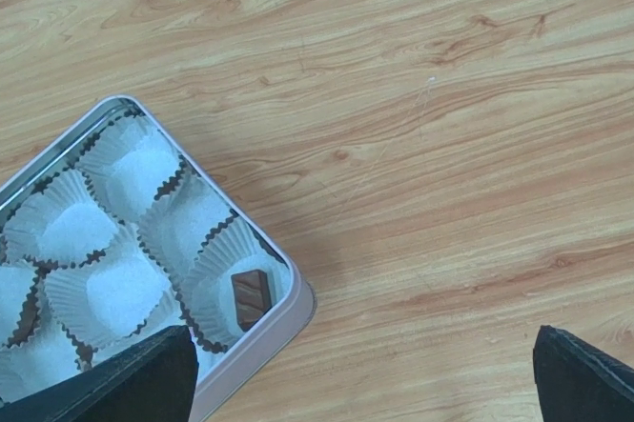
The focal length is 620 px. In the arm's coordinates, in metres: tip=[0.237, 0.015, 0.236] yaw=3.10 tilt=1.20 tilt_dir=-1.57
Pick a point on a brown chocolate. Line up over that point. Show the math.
Brown chocolate: at (252, 291)
Where the gripper would land: (410, 418)
Offset right in the image ≈ -0.094 m
Offset up in the image ≈ 0.076 m
Image right, in the arm's axes = (cos(yaw), sin(yaw)) = (cos(3.10), sin(3.10)) = (-0.999, 0.042)
Image up, in the arm's axes = (-sin(yaw), cos(yaw)) = (-0.042, -0.999)
Move = offset right × image right + offset up × image up = -0.094 × (-0.999, 0.042) + 0.076 × (-0.042, -0.999) = (0.091, -0.080) m
Goal = tip + move = (0.237, 0.015) + (0.091, -0.080) = (0.328, -0.065) m
Distance to move = √(0.091² + (-0.080)²) = 0.121 m
Lined up before moving (within 0.02 m)? 0.121 ≥ 0.02, so no
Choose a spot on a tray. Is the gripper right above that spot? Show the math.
Tray: at (94, 257)
Where the gripper would land: (410, 418)
Offset right in the image ≈ -0.191 m
Offset up in the image ≈ 0.097 m
Image right, in the arm's axes = (cos(yaw), sin(yaw)) = (cos(3.10), sin(3.10)) = (-0.999, 0.042)
Image up, in the arm's axes = (-sin(yaw), cos(yaw)) = (-0.042, -0.999)
Move = offset right × image right + offset up × image up = -0.191 × (-0.999, 0.042) + 0.097 × (-0.042, -0.999) = (0.187, -0.105) m
Goal = tip + move = (0.237, 0.015) + (0.187, -0.105) = (0.424, -0.090) m
Distance to move = √(0.187² + (-0.105)²) = 0.214 m
Lined up (within 0.02 m)? 0.214 ≥ 0.02, so no
